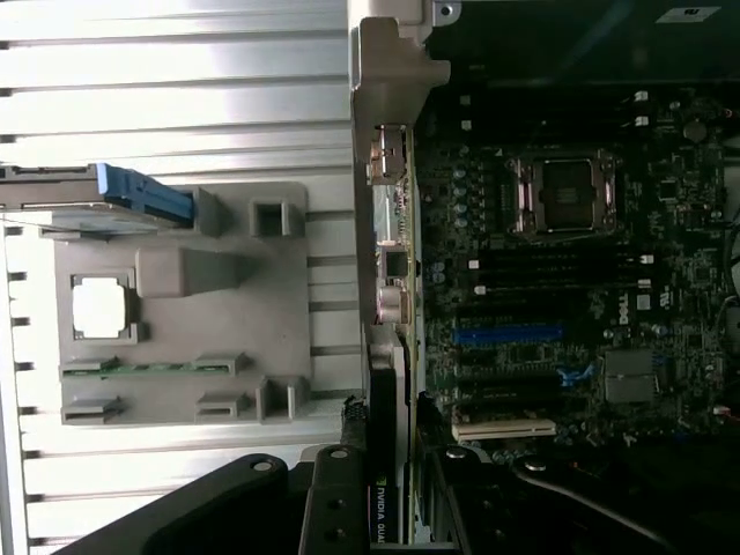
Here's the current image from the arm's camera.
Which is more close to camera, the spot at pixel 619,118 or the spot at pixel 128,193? the spot at pixel 128,193
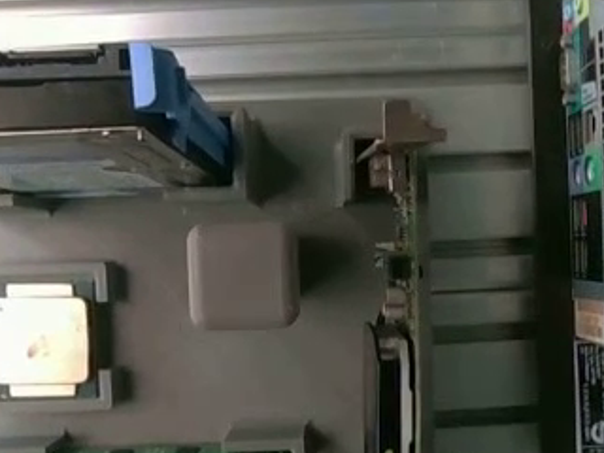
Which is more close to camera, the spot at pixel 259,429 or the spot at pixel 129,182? the spot at pixel 129,182
